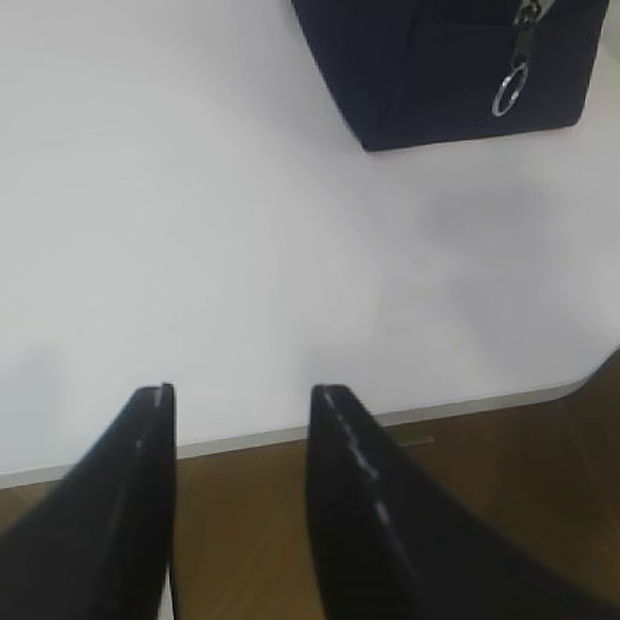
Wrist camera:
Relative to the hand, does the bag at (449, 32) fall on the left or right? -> Right
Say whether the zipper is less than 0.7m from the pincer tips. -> Yes
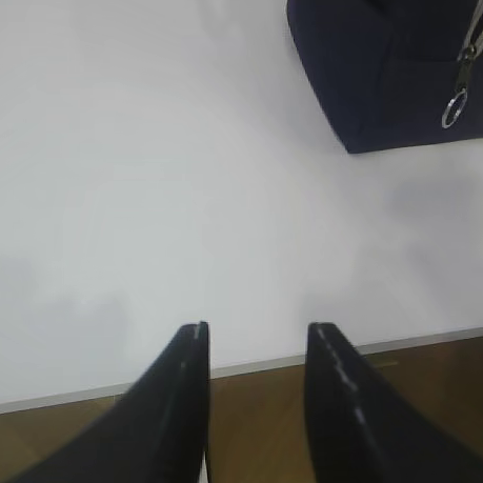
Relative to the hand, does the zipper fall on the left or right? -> Right
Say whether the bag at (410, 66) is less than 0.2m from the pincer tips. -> No
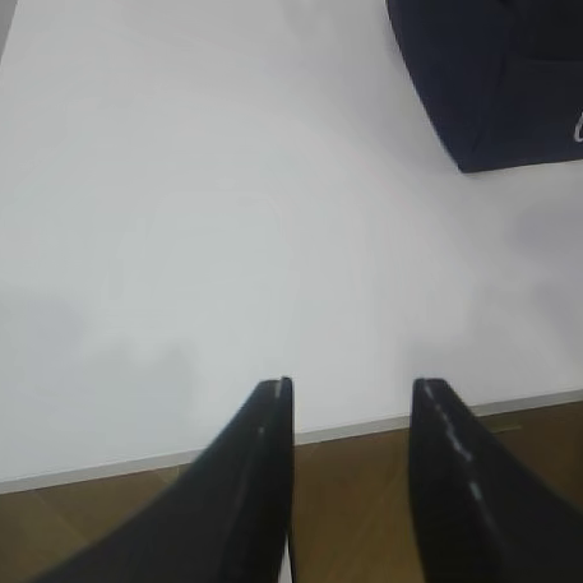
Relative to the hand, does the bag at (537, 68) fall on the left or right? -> Right
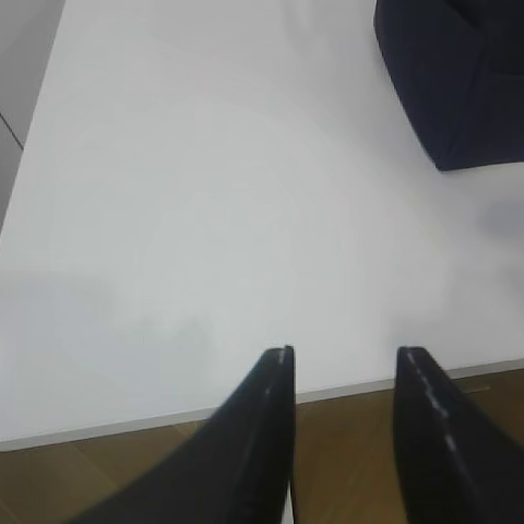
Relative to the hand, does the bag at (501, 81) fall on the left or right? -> Right
